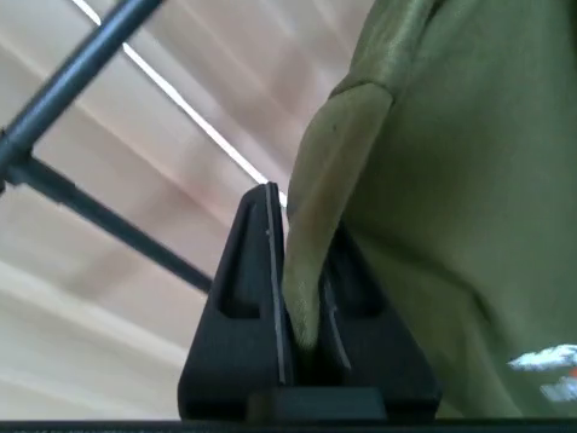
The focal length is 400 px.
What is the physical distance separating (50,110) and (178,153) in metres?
0.365

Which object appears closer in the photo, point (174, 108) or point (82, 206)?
point (82, 206)

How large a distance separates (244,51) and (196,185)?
0.764ft

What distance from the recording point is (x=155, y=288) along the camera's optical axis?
0.753 metres

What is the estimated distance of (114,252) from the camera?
0.676m

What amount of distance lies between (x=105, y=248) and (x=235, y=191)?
9.86 inches

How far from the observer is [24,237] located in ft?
1.970

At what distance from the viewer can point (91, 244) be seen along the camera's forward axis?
0.651m

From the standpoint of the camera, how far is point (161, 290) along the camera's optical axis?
0.763m

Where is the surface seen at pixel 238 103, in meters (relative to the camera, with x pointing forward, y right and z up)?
(0.616, -0.080, 0.179)

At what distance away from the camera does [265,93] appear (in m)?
0.628

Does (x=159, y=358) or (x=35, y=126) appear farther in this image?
(x=159, y=358)

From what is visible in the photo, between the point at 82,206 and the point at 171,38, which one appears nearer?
the point at 82,206

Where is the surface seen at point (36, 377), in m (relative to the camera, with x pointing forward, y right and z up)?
(0.760, -0.518, -0.334)

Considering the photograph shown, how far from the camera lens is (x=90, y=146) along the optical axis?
21.84 inches

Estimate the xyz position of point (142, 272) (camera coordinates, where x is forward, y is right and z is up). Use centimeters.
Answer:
(72.2, -27.9, -10.6)

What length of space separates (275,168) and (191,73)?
228mm

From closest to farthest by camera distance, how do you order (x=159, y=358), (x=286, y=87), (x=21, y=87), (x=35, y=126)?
1. (x=35, y=126)
2. (x=21, y=87)
3. (x=286, y=87)
4. (x=159, y=358)

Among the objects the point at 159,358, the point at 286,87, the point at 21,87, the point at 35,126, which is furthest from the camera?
the point at 159,358

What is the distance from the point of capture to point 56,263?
2.124 feet

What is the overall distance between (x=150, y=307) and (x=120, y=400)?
30.0 centimetres

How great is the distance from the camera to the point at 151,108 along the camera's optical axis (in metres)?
0.572

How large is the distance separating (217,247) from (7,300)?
381 millimetres
